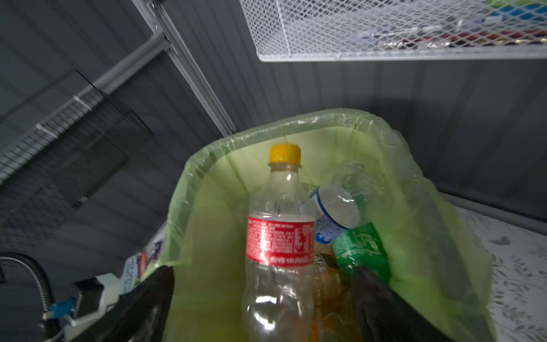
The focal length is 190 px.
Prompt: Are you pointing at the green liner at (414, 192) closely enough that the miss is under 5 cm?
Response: Nope.

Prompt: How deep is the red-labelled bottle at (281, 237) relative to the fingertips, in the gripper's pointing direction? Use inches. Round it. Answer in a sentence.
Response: Looking down the gripper's axis, the fingertips are behind the red-labelled bottle at (281, 237) by 2 in.

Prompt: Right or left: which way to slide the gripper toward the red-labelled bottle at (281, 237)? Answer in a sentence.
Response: To bring the tool in line with the red-labelled bottle at (281, 237), nudge it right.

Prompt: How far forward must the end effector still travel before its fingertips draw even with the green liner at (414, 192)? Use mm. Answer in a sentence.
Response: The gripper's remaining advance to be level with the green liner at (414, 192) is 60 mm.

